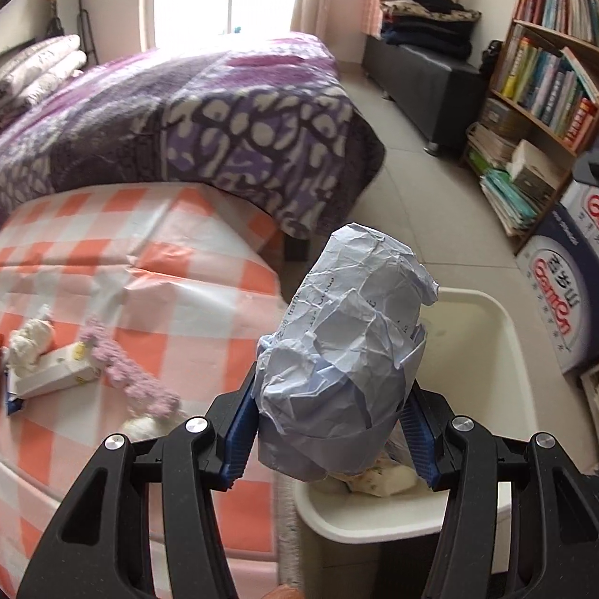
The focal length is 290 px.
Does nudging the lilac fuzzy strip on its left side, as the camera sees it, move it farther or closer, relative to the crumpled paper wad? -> Closer
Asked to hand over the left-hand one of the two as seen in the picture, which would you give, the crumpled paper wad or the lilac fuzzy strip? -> The lilac fuzzy strip
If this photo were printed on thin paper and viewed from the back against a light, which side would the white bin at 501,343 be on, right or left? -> Left
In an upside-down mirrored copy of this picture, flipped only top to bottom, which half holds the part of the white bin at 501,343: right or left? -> Right
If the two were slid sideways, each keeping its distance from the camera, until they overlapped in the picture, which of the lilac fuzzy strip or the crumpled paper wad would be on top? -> The crumpled paper wad
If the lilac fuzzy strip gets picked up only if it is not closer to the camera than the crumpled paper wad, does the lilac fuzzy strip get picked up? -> Yes
